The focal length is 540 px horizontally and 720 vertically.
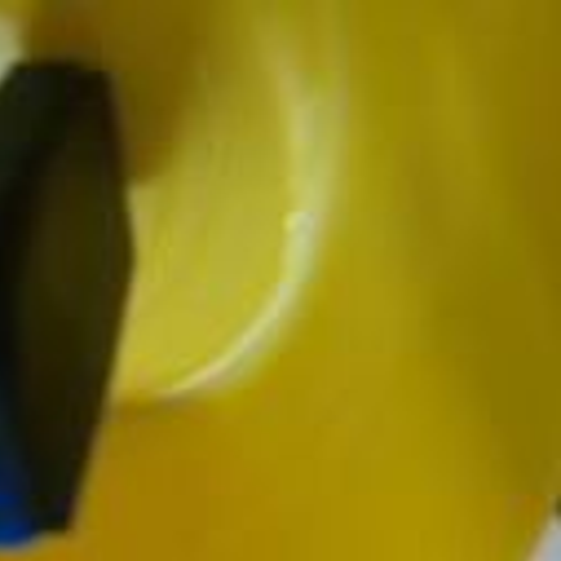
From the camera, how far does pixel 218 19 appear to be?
81 millimetres

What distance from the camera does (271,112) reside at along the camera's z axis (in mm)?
88

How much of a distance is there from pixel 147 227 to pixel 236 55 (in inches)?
1.05

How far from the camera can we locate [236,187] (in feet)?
0.305

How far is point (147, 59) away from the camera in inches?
3.23

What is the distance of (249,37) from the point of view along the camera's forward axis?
3.26 inches

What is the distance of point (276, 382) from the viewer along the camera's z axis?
99 millimetres

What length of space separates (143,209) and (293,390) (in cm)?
3.5

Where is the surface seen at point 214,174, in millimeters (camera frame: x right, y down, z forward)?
(-11, -13, 92)

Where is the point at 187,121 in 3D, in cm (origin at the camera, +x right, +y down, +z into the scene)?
(-1.5, -1.9, 8.7)

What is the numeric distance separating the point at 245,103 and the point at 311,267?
0.023 metres

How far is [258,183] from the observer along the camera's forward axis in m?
0.092

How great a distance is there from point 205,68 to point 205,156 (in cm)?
1.1

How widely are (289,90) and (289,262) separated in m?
0.022

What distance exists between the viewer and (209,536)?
9.7cm

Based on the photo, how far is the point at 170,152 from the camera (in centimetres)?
8.9

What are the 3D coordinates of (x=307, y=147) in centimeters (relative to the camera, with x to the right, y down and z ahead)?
(0.4, -1.6, 9.0)

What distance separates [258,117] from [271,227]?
0.048 feet
